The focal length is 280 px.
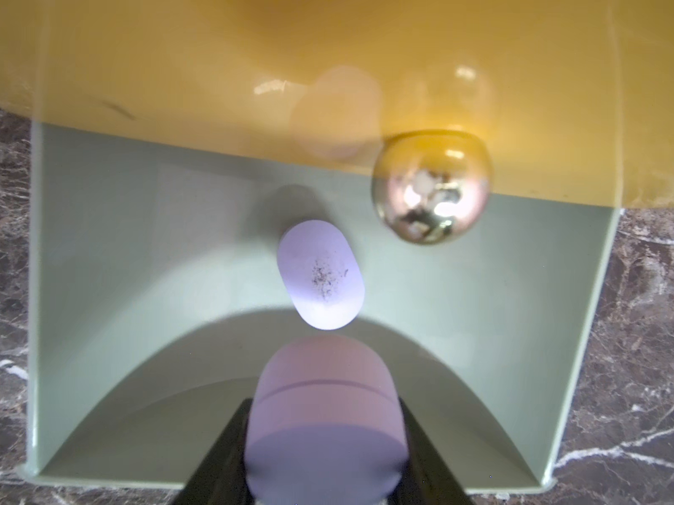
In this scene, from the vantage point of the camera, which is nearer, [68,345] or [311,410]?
[311,410]

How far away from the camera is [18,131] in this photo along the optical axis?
0.16 metres

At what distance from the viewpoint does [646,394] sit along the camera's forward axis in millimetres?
260

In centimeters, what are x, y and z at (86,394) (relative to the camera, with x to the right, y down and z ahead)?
(-10.2, 5.4, 10.9)

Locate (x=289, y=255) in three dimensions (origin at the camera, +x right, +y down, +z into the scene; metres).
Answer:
(-0.026, 0.002, 0.150)

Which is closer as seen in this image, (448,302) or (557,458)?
(448,302)

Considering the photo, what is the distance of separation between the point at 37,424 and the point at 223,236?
0.328ft

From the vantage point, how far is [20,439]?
0.576 feet

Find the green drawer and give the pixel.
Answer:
(124, 261)

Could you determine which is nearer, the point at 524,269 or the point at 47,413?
the point at 47,413

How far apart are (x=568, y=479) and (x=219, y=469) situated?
33.1 centimetres

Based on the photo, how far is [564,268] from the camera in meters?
0.13

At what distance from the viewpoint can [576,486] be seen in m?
0.26

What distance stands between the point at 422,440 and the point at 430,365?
0.353 ft

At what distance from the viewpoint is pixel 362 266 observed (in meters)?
0.17

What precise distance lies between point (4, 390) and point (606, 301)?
0.44 m

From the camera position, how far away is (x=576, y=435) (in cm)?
25.3

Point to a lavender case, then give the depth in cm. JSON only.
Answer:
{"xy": [323, 415], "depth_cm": 6.6}

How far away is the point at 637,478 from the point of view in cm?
27.1
